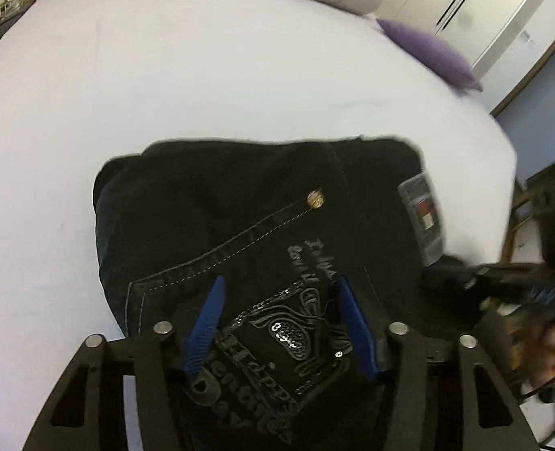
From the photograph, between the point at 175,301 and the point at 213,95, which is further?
the point at 213,95

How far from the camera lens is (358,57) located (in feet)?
1.496

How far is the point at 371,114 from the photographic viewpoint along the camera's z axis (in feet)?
1.074

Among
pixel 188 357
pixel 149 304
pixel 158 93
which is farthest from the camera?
pixel 158 93

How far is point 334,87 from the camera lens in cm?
33.4

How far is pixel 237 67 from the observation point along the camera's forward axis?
0.293m

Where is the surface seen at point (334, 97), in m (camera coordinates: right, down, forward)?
(0.081, -0.185, 0.318)

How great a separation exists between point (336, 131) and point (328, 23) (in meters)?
0.572

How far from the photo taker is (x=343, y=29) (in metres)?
0.565

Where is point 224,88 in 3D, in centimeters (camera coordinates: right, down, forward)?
(-6.5, -16.5, 26.3)

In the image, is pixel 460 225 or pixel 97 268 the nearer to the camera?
pixel 97 268

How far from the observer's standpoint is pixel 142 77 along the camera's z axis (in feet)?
0.787

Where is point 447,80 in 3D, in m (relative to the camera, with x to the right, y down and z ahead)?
(0.593, -0.507, 0.608)

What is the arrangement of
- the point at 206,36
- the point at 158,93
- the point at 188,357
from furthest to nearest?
the point at 206,36
the point at 158,93
the point at 188,357

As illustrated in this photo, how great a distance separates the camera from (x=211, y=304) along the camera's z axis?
0.096 metres

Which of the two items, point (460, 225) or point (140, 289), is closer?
point (140, 289)

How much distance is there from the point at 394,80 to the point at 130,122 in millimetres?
539

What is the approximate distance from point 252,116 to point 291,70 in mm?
145

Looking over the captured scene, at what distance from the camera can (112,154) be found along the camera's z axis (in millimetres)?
183

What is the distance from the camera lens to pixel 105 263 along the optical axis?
11.6 cm

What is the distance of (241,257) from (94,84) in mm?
303

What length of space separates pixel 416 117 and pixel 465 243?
264 millimetres

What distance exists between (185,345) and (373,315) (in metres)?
0.069
